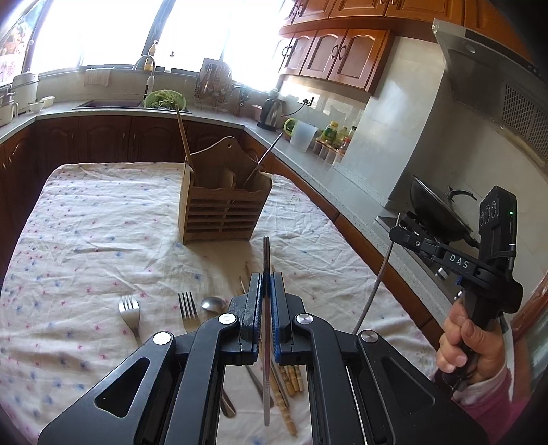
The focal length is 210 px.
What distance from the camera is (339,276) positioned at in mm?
430

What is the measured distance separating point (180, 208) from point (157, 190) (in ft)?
0.49

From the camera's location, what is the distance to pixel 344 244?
1.776ft

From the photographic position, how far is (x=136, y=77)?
109.1 cm

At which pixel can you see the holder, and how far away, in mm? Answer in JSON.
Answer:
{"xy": [223, 209], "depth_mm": 353}

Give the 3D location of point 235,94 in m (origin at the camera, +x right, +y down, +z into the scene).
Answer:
(-0.219, -1.019, 1.430)

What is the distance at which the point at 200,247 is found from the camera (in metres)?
0.37

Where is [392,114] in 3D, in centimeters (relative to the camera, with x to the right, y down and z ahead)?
(58.4, -50.1, 73.4)

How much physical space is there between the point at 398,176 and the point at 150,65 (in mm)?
1769

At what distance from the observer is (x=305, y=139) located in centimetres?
109.7

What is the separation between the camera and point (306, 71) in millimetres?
1115

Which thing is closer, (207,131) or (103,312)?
(103,312)

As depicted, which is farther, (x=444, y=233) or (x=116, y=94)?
(x=116, y=94)

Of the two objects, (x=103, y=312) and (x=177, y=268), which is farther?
(x=177, y=268)

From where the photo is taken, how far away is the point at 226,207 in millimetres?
353

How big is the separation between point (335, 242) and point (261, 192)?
0.908ft

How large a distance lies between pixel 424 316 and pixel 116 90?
82.62 inches

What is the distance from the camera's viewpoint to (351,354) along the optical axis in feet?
0.20
